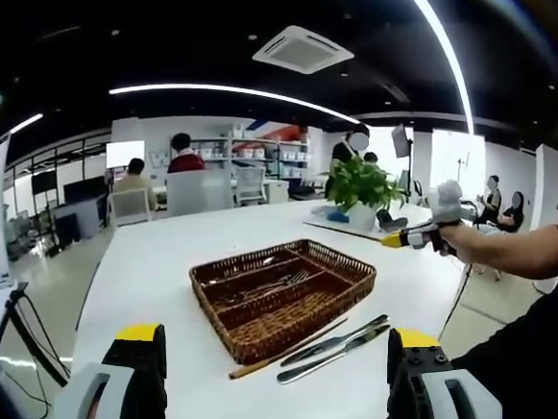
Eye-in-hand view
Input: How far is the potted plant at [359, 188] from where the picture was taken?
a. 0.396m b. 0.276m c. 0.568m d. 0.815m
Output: d. 0.815m
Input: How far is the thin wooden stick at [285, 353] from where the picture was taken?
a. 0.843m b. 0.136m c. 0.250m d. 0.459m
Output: c. 0.250m
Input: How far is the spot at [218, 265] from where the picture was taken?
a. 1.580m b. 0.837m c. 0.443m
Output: c. 0.443m
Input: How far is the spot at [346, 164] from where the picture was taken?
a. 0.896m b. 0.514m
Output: a. 0.896m
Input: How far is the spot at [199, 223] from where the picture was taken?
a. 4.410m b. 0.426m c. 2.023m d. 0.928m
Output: d. 0.928m
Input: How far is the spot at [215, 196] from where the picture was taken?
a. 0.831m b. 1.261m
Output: b. 1.261m
